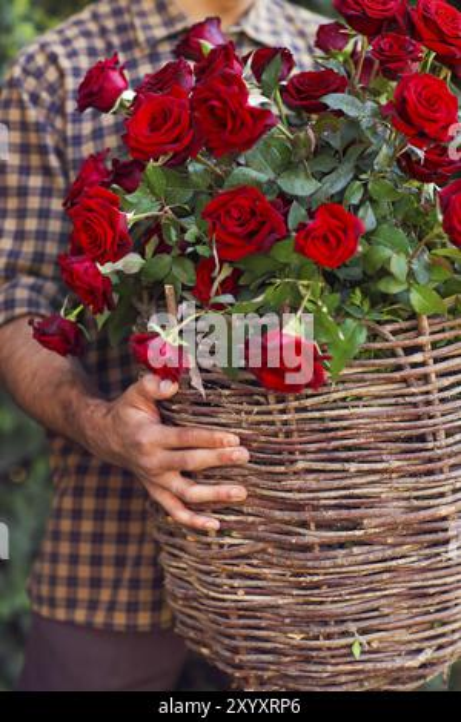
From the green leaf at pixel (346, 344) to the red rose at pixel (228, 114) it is 0.3 m.
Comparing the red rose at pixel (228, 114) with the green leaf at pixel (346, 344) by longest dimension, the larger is the red rose.
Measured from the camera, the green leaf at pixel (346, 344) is 1.7 m away.
